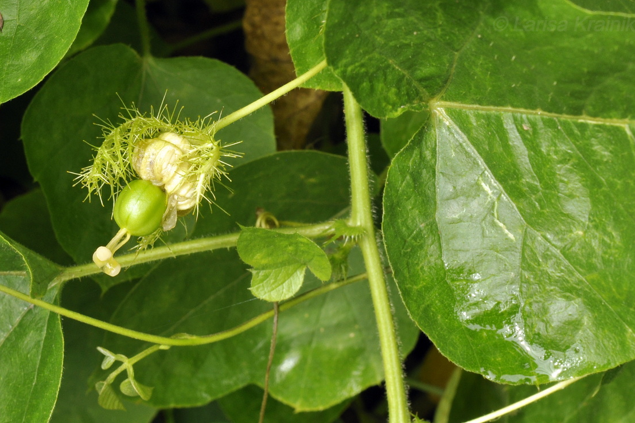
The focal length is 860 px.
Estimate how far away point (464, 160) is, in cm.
16.4
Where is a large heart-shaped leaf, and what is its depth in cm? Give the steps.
Pixel: (102, 102)
Endpoints: (33, 172), (233, 68)
Span in the image = sqrt((233 - 33)^2 + (172 - 68)^2) = 225 px
Physical span ≈ 5.3 cm
Distance = focal length * physical span / span in the image = 860 * 5.3 / 225 = 20.3 cm
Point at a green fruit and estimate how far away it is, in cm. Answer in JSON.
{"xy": [140, 208], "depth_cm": 15.3}
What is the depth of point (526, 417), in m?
0.224
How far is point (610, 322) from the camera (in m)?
0.158
